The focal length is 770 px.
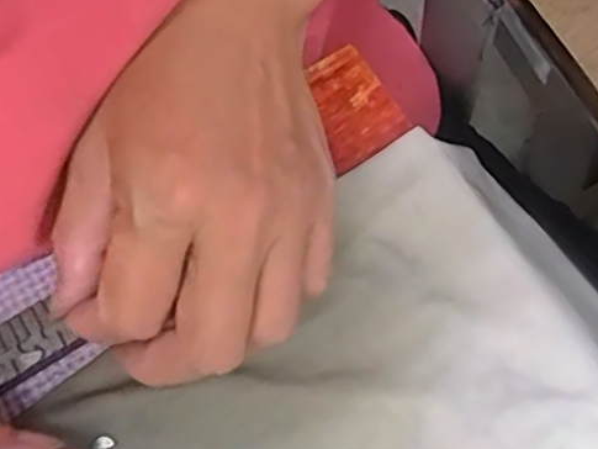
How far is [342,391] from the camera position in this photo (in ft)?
0.831

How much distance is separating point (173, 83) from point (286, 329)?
8.0 cm

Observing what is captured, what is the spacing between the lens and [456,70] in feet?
1.242

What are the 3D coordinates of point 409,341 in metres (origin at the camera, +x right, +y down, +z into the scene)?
(0.038, 0.039, 0.258)

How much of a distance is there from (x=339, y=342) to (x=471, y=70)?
16.3 centimetres

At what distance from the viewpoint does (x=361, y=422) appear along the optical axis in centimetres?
25.2

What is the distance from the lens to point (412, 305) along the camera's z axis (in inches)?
10.35

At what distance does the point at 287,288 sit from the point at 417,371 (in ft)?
0.181

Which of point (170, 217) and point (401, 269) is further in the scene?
point (401, 269)

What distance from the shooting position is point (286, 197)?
0.227 meters

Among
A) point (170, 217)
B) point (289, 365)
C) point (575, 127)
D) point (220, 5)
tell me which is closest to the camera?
point (170, 217)

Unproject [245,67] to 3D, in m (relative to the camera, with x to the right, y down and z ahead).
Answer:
(-0.015, -0.047, 0.232)

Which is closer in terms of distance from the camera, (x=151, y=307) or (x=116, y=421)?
(x=151, y=307)

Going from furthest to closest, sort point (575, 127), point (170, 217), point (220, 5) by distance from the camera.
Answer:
point (575, 127)
point (220, 5)
point (170, 217)

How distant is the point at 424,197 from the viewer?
281 mm

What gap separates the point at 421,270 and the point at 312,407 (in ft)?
0.194

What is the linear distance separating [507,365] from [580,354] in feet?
0.092

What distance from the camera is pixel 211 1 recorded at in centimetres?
23.2

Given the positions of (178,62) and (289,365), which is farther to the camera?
(289,365)

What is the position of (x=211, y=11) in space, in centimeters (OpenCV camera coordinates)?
(-2.5, -6.4, 23.1)

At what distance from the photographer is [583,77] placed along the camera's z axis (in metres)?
0.257

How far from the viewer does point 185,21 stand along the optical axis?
0.744 feet
